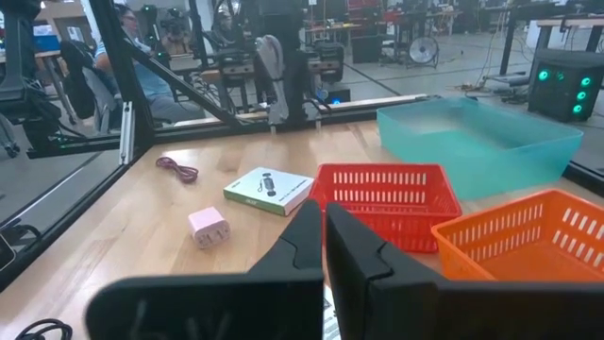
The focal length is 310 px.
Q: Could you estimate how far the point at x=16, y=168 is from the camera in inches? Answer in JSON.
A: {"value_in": 110.0}
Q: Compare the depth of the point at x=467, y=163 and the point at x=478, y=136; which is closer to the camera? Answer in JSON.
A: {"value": "point at x=467, y=163"}
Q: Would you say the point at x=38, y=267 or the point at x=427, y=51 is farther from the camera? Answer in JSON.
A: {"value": "point at x=427, y=51"}
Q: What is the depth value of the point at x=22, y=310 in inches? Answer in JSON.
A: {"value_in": 11.8}
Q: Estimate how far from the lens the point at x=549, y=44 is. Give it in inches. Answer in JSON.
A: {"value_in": 124.1}
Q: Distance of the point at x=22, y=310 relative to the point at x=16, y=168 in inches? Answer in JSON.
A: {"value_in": 135.1}
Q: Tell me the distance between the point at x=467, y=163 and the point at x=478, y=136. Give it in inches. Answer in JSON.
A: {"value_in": 9.6}
